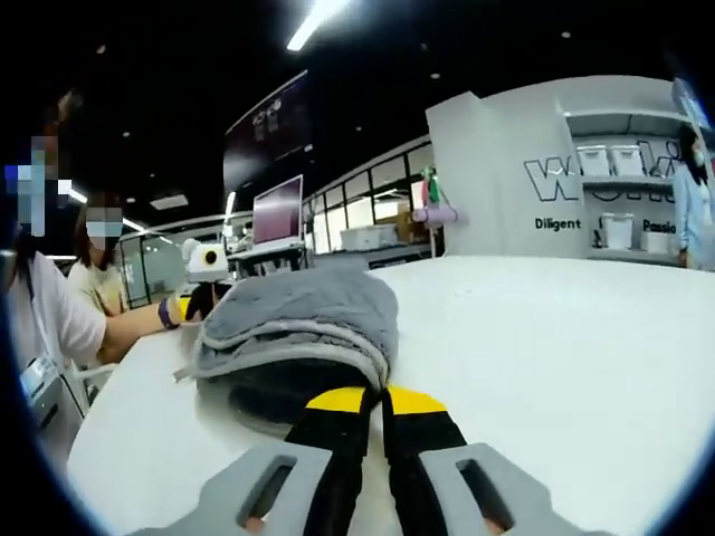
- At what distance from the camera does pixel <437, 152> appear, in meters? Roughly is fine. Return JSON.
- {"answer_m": 2.6}
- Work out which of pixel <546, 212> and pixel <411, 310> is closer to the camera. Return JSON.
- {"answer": "pixel <411, 310>"}
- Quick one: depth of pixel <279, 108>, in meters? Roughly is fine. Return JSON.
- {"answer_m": 0.6}
